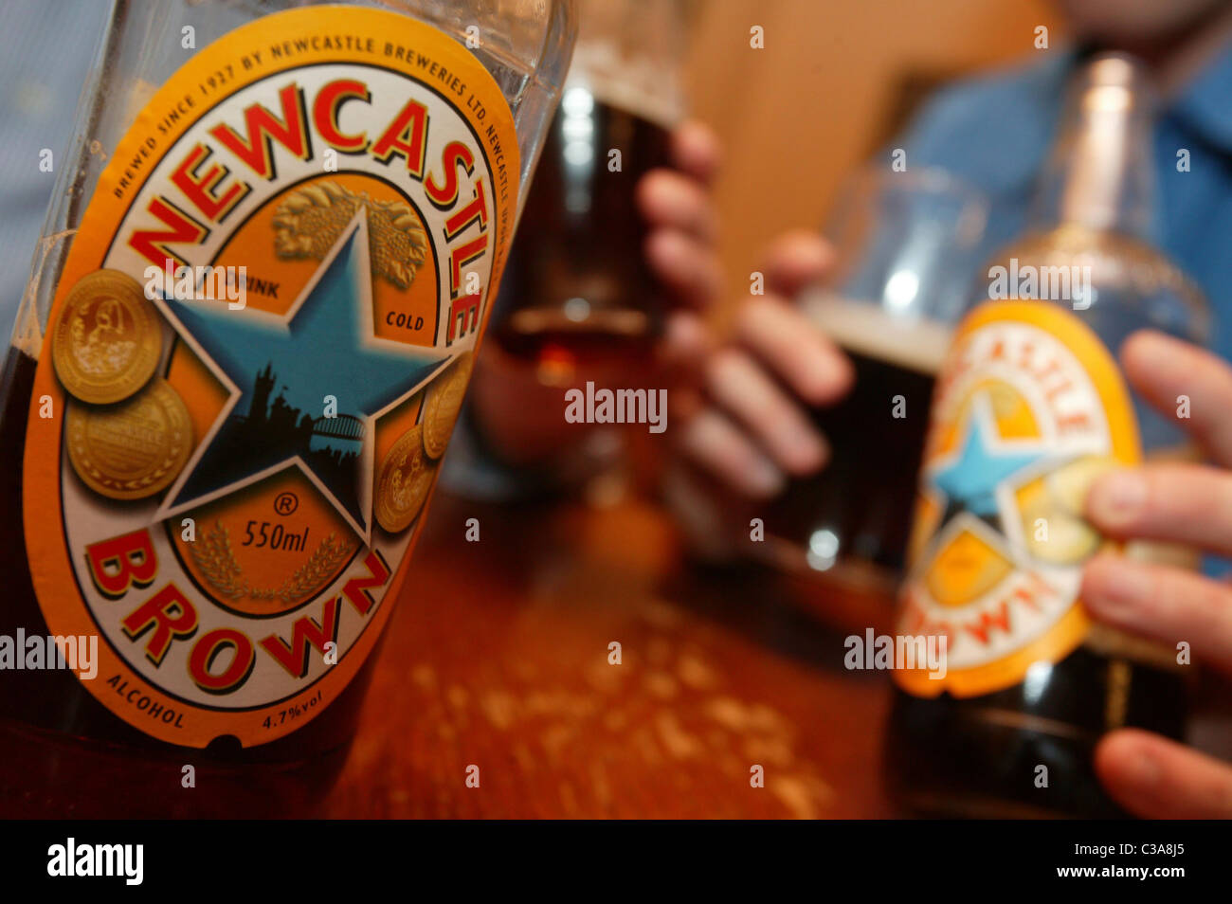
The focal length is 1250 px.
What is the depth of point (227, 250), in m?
0.20
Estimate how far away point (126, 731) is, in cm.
20.7
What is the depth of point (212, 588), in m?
0.21
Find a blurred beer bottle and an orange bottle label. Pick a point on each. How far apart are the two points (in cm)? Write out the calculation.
Blurred beer bottle: at (1034, 492), depth: about 29.0 cm
Orange bottle label: at (1009, 494), depth: about 29.2 cm
Difference across the image: about 0.5 cm
Depth difference = 29.2 - 29.0 = 0.2 cm
Straight-line distance = sqrt(difference across the image^2 + depth difference^2) = sqrt(0.5^2 + 0.2^2) = 0.5 cm
